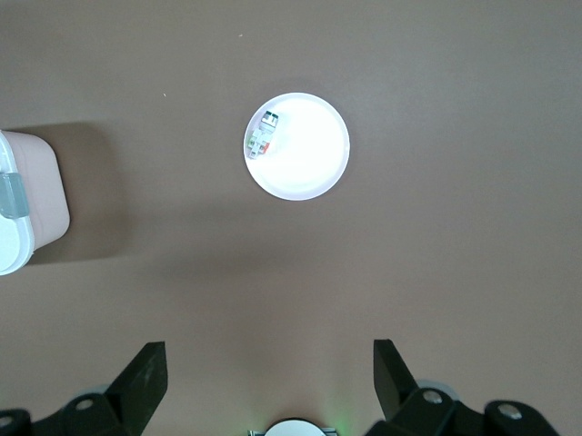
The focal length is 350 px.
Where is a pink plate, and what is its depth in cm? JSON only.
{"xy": [315, 160], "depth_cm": 62.7}
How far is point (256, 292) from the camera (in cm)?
68.5
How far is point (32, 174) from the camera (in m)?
0.556
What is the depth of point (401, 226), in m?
0.648
